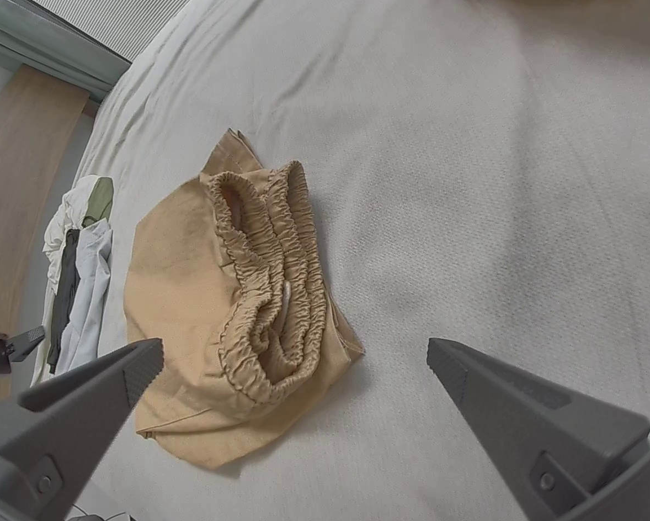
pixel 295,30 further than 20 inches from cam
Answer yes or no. no
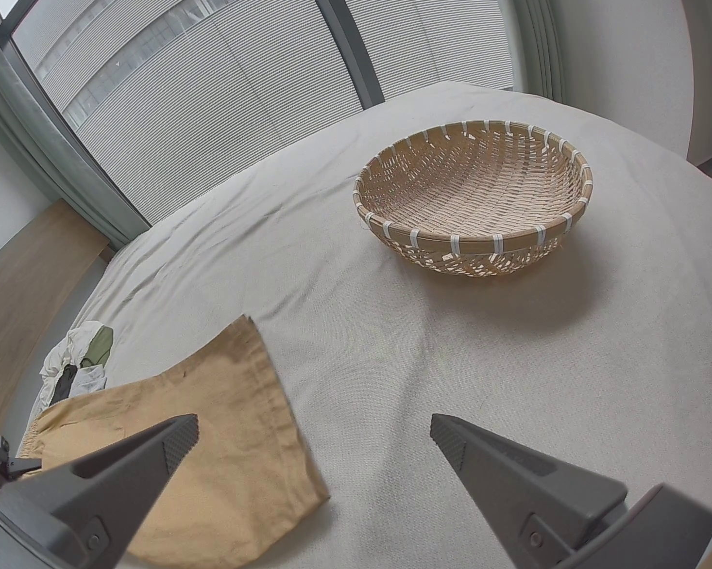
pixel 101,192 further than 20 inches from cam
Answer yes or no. yes
